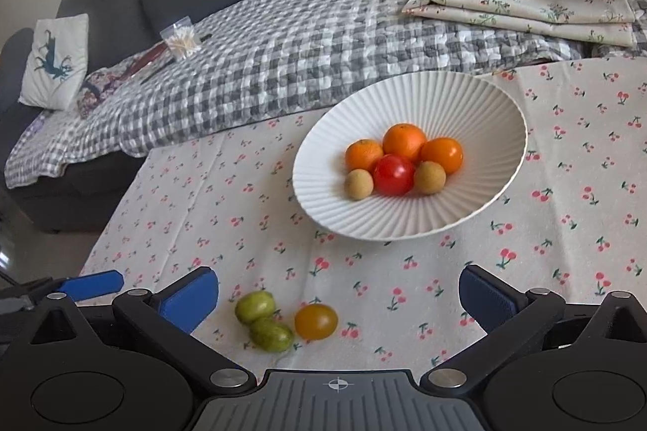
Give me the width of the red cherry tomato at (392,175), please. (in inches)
1.3 inches
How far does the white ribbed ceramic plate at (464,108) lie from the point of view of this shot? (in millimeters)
347 millimeters
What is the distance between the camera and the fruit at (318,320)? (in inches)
10.1 inches
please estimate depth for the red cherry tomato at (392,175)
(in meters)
0.312 meters
